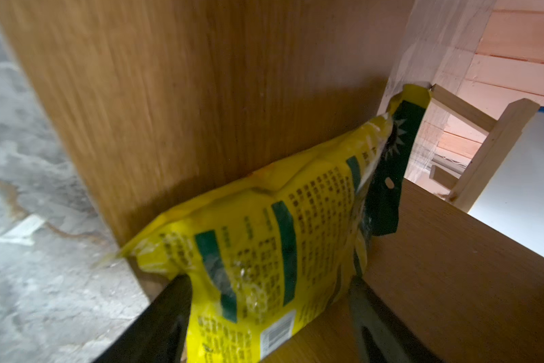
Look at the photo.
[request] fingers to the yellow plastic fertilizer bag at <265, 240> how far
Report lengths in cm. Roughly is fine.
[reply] Close to 3 cm.
